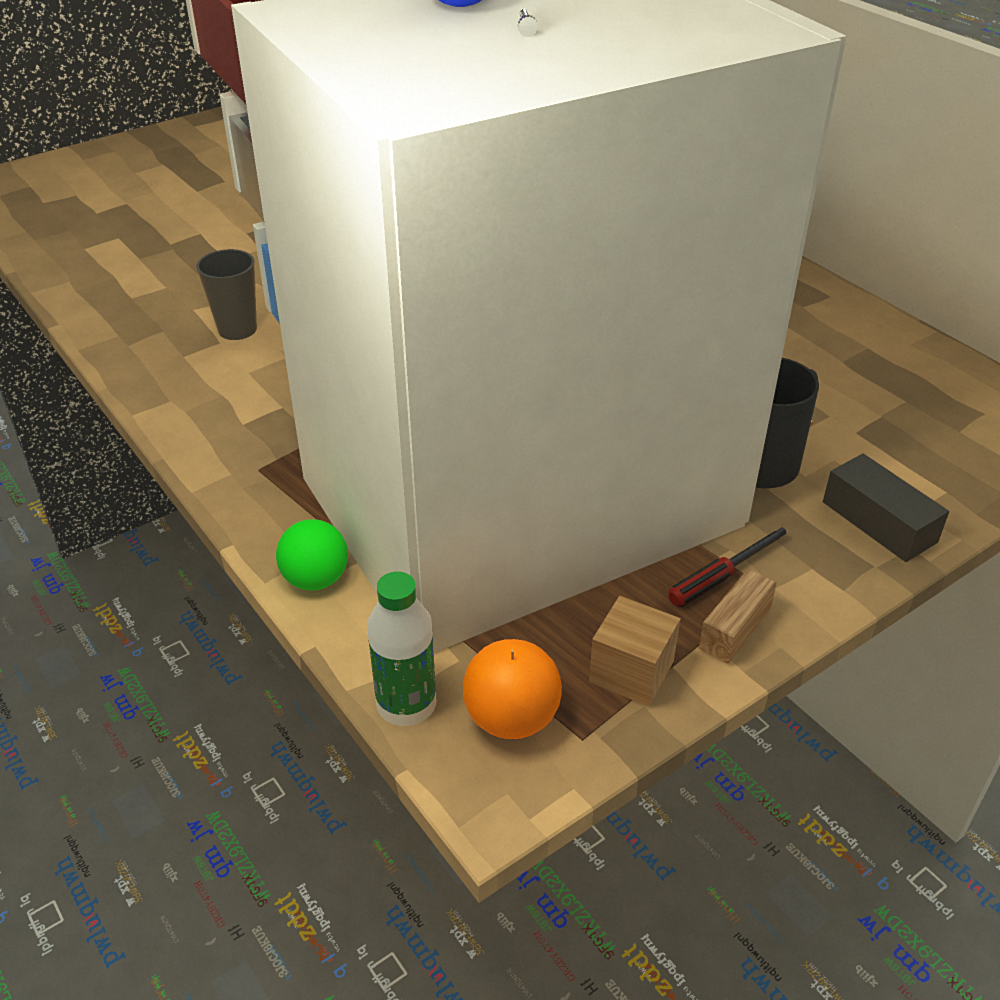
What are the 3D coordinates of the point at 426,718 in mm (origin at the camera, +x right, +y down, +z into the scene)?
(-62, 185, 953)

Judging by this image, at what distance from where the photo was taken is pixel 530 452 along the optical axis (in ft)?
2.982

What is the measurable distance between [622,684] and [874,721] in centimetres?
100.0

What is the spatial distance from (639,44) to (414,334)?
0.265 metres

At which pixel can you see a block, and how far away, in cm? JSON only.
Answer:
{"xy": [737, 616], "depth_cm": 98.6}

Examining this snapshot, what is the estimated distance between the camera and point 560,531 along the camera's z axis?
0.989 meters

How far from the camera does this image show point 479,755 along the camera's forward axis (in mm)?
925

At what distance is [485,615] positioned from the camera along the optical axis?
3.309 feet

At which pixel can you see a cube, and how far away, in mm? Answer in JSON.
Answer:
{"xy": [633, 650], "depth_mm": 932}

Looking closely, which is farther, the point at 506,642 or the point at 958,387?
the point at 958,387

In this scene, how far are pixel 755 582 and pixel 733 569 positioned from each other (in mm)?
49

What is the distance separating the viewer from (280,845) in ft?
5.758

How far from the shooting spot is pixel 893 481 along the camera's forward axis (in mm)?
1118

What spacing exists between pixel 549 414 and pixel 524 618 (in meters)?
0.228

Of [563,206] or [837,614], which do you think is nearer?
[563,206]

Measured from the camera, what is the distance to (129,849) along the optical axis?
5.740ft

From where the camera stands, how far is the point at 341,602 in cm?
105.3

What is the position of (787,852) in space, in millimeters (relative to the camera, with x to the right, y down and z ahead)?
(447, 548, 1746)

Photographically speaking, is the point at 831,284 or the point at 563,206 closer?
the point at 563,206
